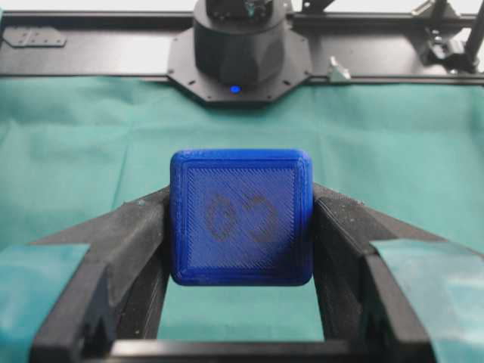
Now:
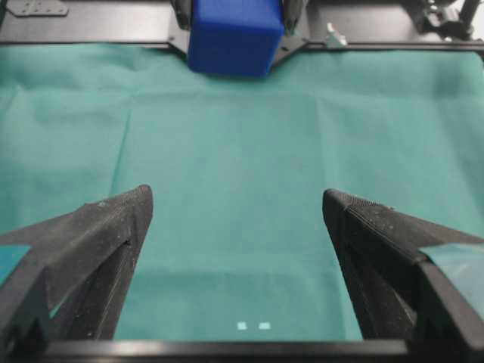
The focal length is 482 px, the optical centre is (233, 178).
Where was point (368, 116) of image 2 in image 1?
[373, 153]
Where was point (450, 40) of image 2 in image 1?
[456, 73]
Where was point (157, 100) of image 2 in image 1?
[155, 136]
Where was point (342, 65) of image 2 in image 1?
[346, 99]
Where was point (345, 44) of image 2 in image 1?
[348, 77]
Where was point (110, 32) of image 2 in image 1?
[108, 64]
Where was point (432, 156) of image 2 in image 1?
[440, 196]
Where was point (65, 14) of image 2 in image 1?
[62, 45]
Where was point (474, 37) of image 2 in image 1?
[480, 69]
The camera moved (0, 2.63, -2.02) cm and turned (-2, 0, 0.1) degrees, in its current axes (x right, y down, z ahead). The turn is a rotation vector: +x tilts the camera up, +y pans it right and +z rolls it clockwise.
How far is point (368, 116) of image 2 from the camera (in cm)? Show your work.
Same point in image 1: (373, 153)
Lens distortion: small
With the camera's turn undone = (373, 153) rotated by (2, 0, -0.1) degrees = (373, 136)
Disparity in y = 136 - 116 = 20 px
Pixels from centre = 136 - 178 = -42 px
Depth = (focal length * move down - pixels from centre * move ahead) / disparity = (482 * 2.63 - (-42) * (-2.02)) / 20 = (1267.66 - 84.84) / 20 = 1182.82 / 20 = 59.1 cm
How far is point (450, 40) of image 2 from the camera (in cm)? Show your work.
Same point in image 1: (456, 73)
Lens distortion: small
With the camera's turn undone = (456, 73) rotated by (2, 0, -0.1) degrees = (458, 55)
Disparity in y = 55 - 40 = 15 px
Pixels from centre = 55 - 178 = -123 px
Depth = (focal length * move down - pixels from centre * move ahead) / disparity = (482 * 2.63 - (-123) * (-2.02)) / 15 = (1267.66 - 248.46) / 15 = 1019.2 / 15 = 67.9 cm
